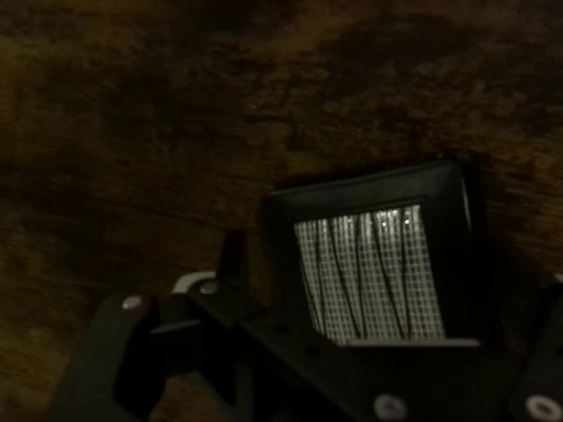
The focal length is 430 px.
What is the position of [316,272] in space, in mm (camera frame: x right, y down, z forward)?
(15, 27, 188)

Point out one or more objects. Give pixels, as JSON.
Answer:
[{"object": "wallet", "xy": [376, 252]}]

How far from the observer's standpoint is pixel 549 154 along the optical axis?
173 millimetres

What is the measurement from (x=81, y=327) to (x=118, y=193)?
9.4 centimetres

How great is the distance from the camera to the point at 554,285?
0.404ft

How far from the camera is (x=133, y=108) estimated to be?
23.0cm

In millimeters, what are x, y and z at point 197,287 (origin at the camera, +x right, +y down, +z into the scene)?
(-22, 20, 115)

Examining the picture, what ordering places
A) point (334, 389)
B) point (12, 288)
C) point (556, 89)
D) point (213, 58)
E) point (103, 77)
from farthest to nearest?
point (12, 288)
point (103, 77)
point (213, 58)
point (556, 89)
point (334, 389)

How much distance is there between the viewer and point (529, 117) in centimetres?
17.3

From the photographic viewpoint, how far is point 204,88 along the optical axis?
0.21 metres

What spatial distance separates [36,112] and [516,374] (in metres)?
0.27

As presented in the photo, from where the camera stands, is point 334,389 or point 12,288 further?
point 12,288

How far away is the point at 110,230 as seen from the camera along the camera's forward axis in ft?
0.82

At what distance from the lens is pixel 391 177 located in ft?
0.56

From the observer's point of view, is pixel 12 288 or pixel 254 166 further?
pixel 12 288

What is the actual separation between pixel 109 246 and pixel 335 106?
153 millimetres

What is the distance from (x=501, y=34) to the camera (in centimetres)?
17.1

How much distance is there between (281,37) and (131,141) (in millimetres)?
99
